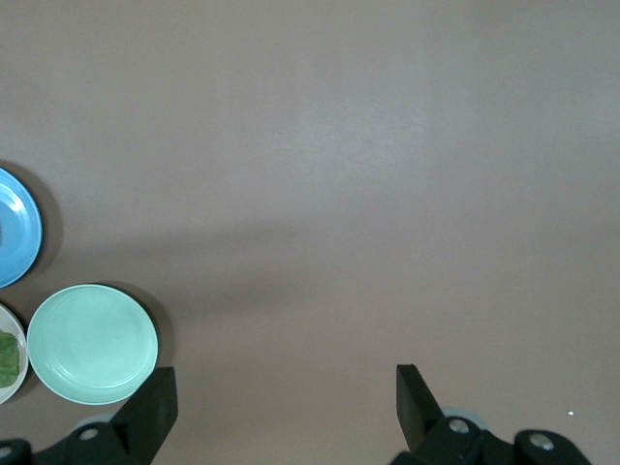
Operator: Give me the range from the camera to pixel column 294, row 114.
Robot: 568 mm.
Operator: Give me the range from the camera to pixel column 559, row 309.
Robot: 632 mm.
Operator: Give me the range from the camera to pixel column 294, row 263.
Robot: 601 mm.
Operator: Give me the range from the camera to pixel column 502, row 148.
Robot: 589 mm.
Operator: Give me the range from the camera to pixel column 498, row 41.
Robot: 565 mm.
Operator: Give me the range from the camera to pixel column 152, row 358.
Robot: 592 mm.
